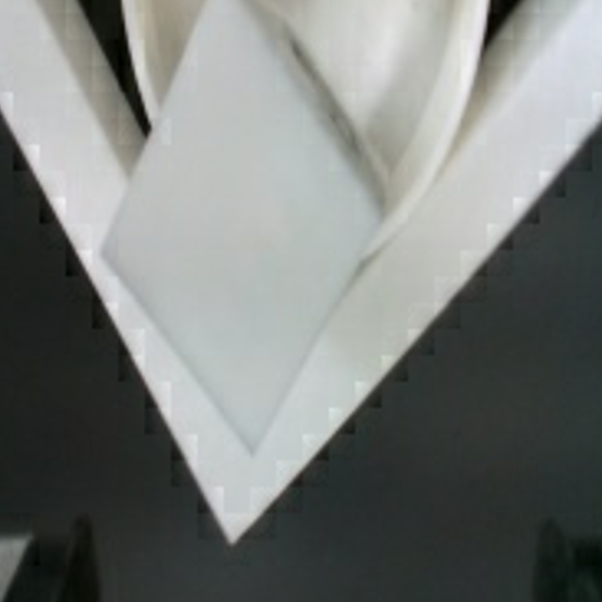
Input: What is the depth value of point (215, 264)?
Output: approximately 89 millimeters
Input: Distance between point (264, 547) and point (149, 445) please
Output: approximately 51 millimeters
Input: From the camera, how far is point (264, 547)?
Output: approximately 208 millimeters
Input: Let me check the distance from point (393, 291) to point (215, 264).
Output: approximately 83 millimeters
